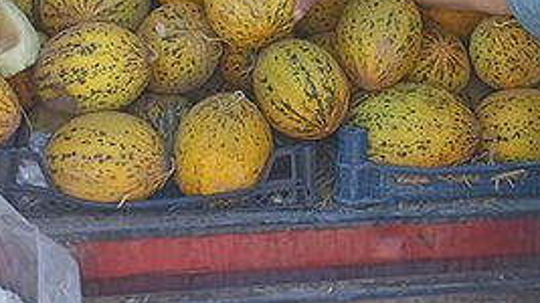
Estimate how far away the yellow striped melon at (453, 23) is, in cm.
283.2
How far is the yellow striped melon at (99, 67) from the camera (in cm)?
241.8
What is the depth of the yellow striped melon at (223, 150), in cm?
233.0
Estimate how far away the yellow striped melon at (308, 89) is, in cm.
245.7
